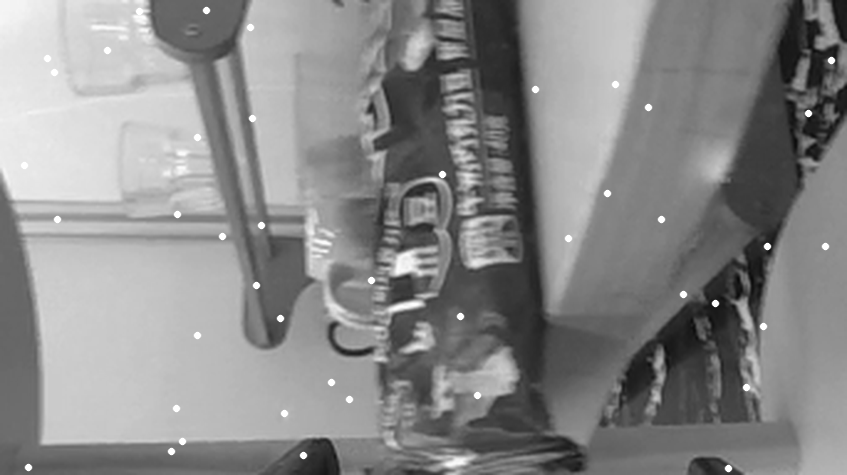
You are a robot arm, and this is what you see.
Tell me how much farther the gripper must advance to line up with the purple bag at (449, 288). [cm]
2.1 centimeters

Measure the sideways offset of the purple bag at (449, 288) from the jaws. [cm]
left 0.8 centimeters

